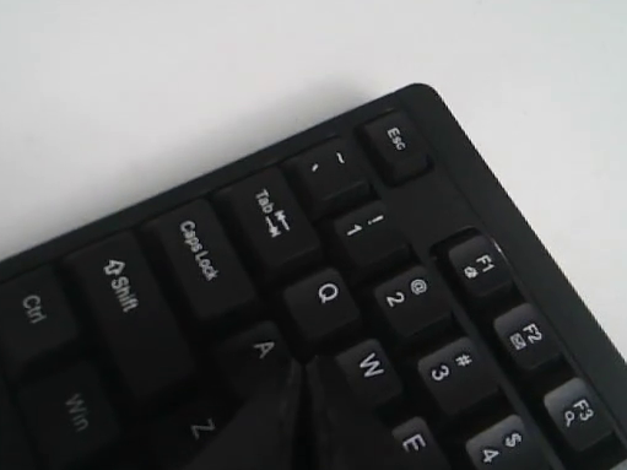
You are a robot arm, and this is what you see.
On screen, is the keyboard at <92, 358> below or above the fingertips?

above

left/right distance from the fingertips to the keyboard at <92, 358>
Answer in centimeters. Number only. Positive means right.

-4.5

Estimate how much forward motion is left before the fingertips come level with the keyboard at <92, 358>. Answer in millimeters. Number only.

16

